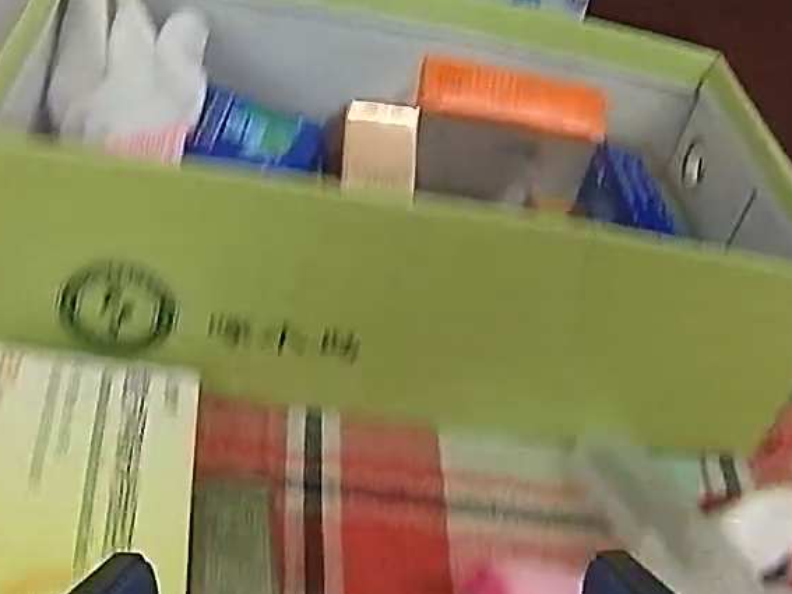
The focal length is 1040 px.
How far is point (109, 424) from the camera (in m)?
0.286
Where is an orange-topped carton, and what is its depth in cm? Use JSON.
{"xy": [496, 132], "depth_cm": 34.7}
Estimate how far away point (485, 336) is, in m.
0.318
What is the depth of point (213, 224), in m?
0.284
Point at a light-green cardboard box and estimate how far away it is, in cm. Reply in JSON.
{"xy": [271, 284], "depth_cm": 30.0}
